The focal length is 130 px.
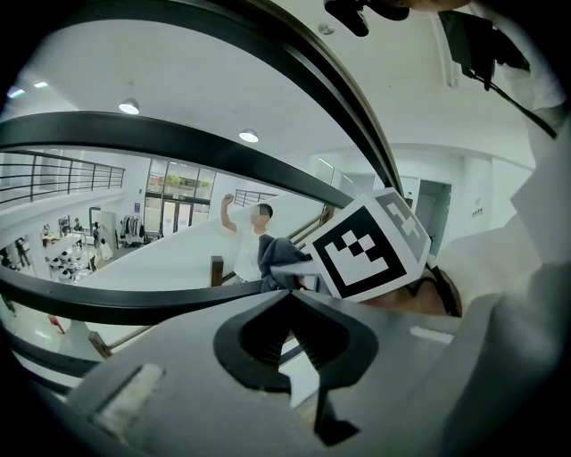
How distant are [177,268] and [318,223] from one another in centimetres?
239.8

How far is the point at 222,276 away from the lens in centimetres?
165.5

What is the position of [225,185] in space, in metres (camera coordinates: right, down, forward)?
(-3.603, -2.284, 6.972)

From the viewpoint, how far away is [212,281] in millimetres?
1494

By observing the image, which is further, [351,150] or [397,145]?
[351,150]

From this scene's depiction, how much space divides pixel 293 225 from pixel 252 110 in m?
3.790

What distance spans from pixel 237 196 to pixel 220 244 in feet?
20.165

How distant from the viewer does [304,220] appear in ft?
7.896

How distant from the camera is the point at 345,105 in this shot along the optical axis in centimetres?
18.5

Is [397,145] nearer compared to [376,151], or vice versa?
[376,151]

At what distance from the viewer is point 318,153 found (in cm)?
298.4

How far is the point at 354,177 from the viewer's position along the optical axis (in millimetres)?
4231

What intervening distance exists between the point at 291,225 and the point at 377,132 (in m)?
1.997

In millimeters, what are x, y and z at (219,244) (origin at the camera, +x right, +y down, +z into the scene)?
(-886, 228, 1573)

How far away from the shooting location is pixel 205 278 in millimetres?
1533

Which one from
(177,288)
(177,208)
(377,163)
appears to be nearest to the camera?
(377,163)

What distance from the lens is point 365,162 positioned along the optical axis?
371.8cm
